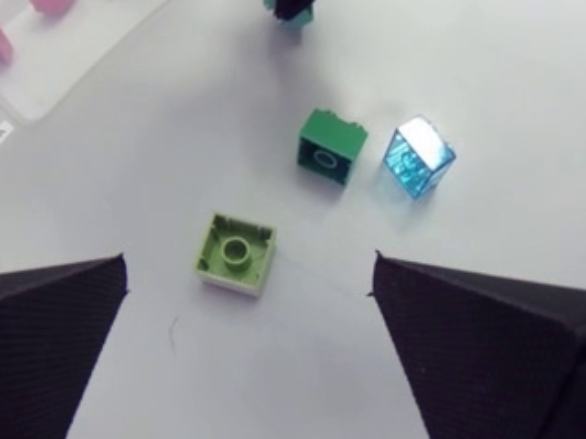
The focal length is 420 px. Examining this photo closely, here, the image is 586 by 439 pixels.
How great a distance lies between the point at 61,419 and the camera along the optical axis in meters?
0.070

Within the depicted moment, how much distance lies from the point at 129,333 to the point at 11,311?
6.01 inches

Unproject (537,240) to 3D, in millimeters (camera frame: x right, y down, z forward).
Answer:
(150, 18, 223)

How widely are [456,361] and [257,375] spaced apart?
13.6 centimetres

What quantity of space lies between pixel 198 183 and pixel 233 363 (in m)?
0.101

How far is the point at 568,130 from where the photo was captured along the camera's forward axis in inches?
10.00

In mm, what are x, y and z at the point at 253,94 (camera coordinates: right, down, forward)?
(-24, -79, 253)

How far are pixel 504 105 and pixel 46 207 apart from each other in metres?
0.310

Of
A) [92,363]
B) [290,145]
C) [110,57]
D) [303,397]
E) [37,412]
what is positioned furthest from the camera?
[110,57]

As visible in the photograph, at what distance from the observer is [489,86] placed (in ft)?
0.867

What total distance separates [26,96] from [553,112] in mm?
393

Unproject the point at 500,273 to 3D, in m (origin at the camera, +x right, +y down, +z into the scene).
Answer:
(0.119, 0.034, 0.216)

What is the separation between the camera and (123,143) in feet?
0.777

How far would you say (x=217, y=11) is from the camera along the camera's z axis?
281 millimetres

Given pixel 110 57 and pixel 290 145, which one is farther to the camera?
pixel 110 57

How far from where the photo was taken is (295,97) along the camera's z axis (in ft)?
0.830

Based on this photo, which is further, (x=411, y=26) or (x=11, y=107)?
(x=411, y=26)

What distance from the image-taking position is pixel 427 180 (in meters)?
0.210

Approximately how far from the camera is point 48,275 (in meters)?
0.071

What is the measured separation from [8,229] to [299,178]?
18.1 cm

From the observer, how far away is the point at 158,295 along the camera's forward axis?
0.205 meters

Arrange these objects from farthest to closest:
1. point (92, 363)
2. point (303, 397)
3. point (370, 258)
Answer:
point (370, 258)
point (303, 397)
point (92, 363)

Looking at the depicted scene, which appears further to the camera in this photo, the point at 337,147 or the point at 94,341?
the point at 337,147
